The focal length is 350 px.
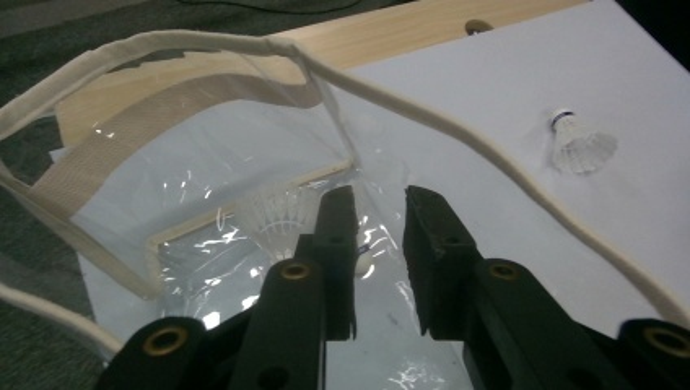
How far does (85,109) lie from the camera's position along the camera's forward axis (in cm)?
36.7

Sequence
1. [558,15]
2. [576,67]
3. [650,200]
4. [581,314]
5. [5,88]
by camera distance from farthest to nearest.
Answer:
[5,88], [558,15], [576,67], [650,200], [581,314]

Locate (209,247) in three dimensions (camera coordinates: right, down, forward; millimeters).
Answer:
(-121, 47, 312)

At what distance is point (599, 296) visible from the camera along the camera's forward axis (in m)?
0.353

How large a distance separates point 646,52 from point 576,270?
39.7 centimetres

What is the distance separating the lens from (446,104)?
0.425 metres

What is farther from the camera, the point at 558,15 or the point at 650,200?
the point at 558,15

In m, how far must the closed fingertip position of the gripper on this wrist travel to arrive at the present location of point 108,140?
0.171

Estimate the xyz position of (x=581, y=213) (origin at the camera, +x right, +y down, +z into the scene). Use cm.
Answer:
(26.4, 2.1, 39.1)

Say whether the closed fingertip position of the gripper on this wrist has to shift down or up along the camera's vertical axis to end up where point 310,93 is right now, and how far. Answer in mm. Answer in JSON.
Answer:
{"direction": "up", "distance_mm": 66}

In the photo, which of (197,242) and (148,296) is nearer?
(148,296)

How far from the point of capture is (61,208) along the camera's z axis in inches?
7.36

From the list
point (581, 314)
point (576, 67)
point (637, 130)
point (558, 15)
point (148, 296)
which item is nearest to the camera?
point (148, 296)

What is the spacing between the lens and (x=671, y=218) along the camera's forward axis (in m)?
0.407

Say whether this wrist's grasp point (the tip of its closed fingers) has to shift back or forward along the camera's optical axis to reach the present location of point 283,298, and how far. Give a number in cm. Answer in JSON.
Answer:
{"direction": "back", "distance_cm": 5.0}

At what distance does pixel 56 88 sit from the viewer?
7.05 inches

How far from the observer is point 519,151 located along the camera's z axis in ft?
1.357

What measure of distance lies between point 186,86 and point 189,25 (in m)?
1.270

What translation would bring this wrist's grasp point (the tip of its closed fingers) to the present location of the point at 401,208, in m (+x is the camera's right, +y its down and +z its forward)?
(0.047, 0.006, 0.246)

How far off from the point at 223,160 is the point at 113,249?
15.4 cm

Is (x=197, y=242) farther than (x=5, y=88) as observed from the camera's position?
No

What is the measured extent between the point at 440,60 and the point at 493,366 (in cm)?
44.7

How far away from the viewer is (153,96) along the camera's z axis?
0.688 ft

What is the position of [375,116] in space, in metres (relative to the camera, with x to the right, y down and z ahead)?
(0.033, -0.090, 0.401)

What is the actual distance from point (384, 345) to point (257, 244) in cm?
14.2

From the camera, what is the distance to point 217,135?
1.184ft
